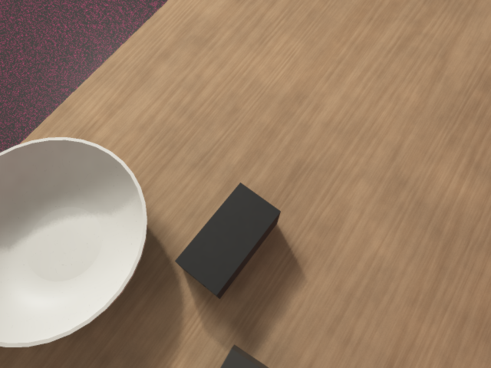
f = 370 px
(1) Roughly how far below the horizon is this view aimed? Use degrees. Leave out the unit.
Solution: 68
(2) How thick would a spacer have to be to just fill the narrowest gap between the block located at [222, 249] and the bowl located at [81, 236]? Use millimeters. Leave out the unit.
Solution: 28
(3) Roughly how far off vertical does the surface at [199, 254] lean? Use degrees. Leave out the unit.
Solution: 90
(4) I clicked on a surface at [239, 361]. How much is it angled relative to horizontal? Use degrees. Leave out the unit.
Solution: 1
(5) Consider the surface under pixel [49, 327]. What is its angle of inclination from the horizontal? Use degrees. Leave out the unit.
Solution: 52
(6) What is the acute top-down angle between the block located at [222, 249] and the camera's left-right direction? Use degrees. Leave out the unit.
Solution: 53
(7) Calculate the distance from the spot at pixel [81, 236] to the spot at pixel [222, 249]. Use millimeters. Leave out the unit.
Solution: 144
